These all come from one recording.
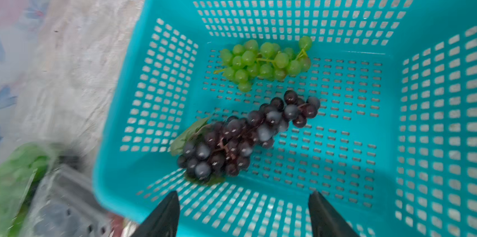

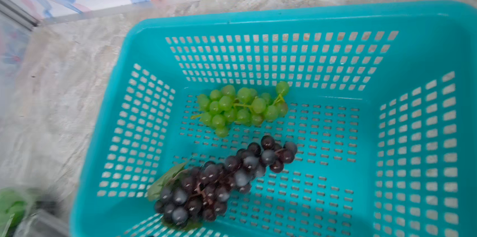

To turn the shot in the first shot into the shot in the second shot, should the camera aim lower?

no

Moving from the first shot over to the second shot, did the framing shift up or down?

up

